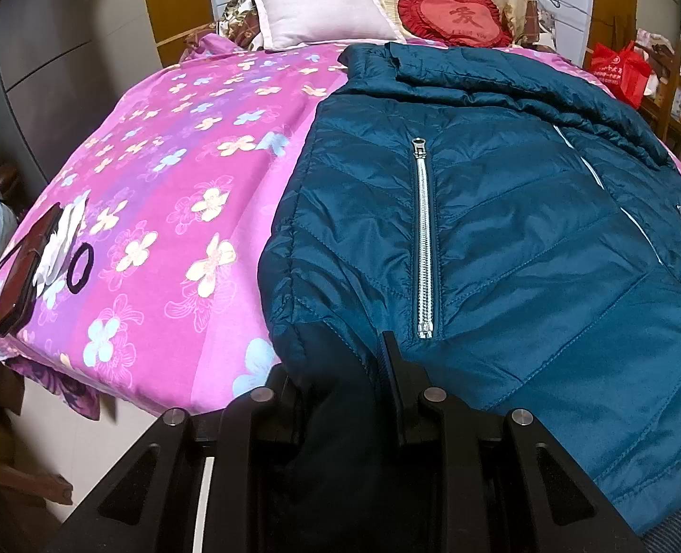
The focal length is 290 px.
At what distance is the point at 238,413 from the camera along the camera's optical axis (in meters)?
0.068

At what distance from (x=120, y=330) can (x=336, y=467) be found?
163 mm

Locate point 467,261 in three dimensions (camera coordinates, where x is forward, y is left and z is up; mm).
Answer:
(141, -66, 8)

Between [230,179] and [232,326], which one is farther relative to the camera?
[230,179]

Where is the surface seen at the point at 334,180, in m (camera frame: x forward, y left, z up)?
(0.179, 0.004, 0.061)

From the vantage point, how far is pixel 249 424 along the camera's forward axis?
0.064 m

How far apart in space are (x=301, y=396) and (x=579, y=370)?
12.8 centimetres

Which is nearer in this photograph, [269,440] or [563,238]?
[269,440]

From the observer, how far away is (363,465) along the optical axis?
70 mm

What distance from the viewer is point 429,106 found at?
0.256 metres

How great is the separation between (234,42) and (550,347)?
113.2cm

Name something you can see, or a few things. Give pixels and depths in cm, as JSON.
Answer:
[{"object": "pink bed", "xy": [170, 209], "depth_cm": 21.6}, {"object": "big blue jacket", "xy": [516, 227], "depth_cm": 14.9}]

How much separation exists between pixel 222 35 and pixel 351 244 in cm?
109.9

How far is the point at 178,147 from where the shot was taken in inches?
11.59

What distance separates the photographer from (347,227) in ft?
0.509

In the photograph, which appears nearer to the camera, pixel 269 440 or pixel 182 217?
pixel 269 440

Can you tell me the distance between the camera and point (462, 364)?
0.377 ft

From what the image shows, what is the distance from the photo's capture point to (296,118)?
0.291 metres
